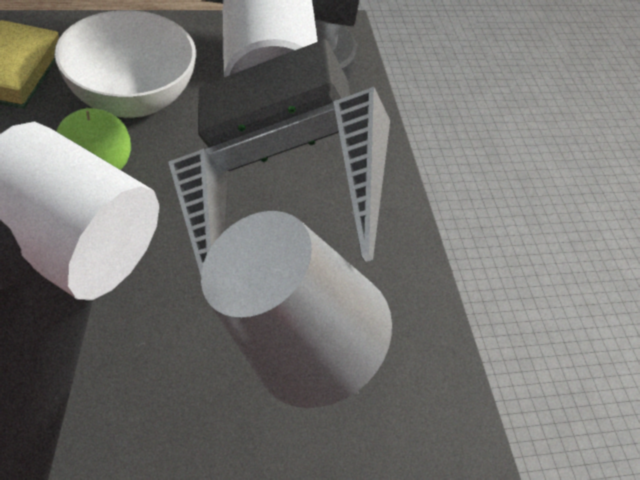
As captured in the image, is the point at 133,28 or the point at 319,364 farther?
the point at 133,28

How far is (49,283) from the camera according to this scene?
13.43 inches

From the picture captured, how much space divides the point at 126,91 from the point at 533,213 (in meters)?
1.34

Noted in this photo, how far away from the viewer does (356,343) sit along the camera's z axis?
40.0cm

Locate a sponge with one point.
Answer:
(24, 61)

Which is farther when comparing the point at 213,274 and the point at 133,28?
the point at 133,28

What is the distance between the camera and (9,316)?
1.157 ft

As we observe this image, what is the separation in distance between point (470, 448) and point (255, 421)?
0.555ft

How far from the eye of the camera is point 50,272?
0.33m

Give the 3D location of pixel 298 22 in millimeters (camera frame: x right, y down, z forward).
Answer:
(-14, -145, 511)

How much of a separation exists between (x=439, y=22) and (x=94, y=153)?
1891mm

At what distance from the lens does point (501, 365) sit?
162.6 centimetres

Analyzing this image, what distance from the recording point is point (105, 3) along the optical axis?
1256mm

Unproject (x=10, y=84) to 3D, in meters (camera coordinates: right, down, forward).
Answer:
(-0.305, -0.153, 0.755)

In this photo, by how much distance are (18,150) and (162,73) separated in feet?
1.67

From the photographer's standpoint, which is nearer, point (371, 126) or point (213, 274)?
point (213, 274)

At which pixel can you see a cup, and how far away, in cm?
[296,310], 36.6 cm

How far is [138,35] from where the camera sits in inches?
32.18

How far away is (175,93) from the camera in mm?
754
